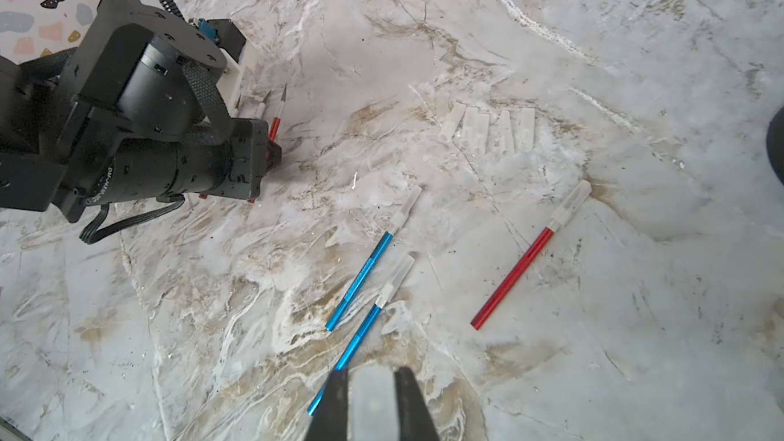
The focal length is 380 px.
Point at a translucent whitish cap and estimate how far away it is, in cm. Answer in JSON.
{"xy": [400, 217], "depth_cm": 35.1}
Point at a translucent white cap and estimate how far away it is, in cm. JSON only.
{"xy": [579, 193], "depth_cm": 30.7}
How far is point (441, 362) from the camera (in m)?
0.295
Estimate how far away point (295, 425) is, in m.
0.310
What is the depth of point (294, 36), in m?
0.522
